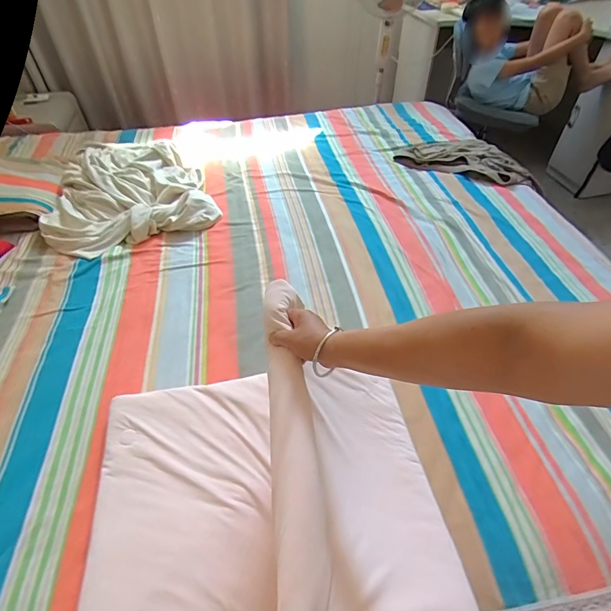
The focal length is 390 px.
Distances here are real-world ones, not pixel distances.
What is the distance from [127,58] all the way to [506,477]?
2836 mm

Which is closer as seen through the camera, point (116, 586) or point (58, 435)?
point (116, 586)

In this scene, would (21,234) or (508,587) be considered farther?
(21,234)

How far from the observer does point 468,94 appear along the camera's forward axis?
2059 mm

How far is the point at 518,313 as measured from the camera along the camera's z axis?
35.6 cm

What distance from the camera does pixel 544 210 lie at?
132.1 cm

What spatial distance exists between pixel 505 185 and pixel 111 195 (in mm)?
1392

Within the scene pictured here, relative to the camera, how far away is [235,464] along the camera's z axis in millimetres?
741

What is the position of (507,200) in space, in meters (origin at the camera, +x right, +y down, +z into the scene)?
(0.703, -0.367, 1.354)

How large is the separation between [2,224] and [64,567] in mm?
1089

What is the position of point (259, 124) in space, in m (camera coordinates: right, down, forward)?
(-0.229, -0.901, 1.935)

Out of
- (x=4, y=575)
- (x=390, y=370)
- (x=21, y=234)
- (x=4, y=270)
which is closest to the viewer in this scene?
(x=390, y=370)

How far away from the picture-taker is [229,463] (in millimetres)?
742

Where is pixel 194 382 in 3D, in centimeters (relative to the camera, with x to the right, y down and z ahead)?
(-25.9, 18.0, 90.8)

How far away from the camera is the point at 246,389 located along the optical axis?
0.840 metres

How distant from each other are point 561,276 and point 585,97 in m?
1.533

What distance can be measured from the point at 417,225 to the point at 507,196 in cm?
38.8

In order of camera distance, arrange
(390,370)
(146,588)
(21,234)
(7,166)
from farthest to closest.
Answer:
(7,166) → (21,234) → (146,588) → (390,370)

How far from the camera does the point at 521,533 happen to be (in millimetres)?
674

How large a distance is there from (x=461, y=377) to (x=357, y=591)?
0.943ft

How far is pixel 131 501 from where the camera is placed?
0.685 metres

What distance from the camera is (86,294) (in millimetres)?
1083
